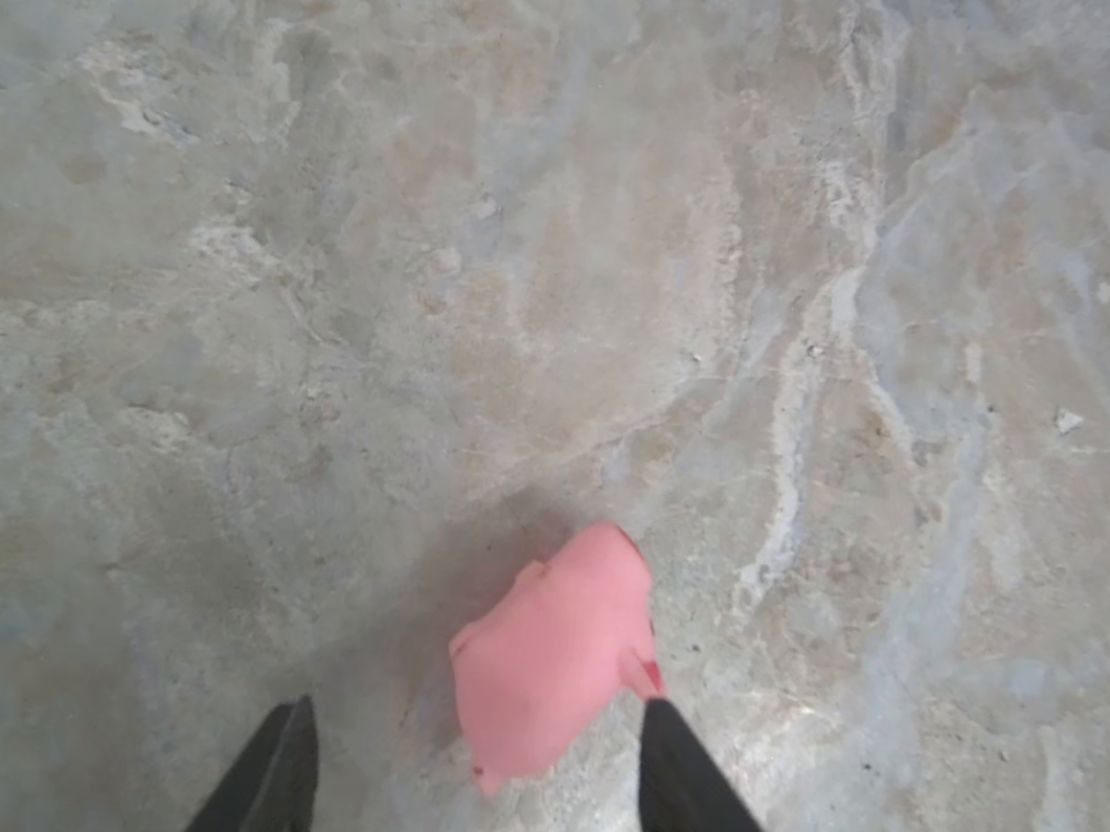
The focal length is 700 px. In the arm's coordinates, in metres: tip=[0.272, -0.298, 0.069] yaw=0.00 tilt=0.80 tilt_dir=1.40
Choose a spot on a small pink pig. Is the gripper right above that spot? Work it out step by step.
Small pink pig: pixel (550, 660)
Spot straight below the gripper: (431, 674)
Offset right in the picture: about 0.019 m
Offset up in the picture: about 0.004 m
Picture right, in the arm's axes = (cos(yaw), sin(yaw)) = (cos(0.00), sin(0.00)) = (1.000, 0.000)
Picture up, in the arm's axes = (-sin(yaw), cos(yaw)) = (0.000, 1.000)
Move = offset right * picture right + offset up * picture up = 0.019 * (1.000, 0.000) + 0.004 * (0.000, 1.000) = (0.019, 0.004) m
Goal = tip + move = (0.272, -0.298) + (0.019, 0.004) = (0.291, -0.294) m
Distance to move = sqrt(0.019^2 + 0.004^2) = 0.019 m
Lined up (within 0.02 m)? 0.019 < 0.02, so yes
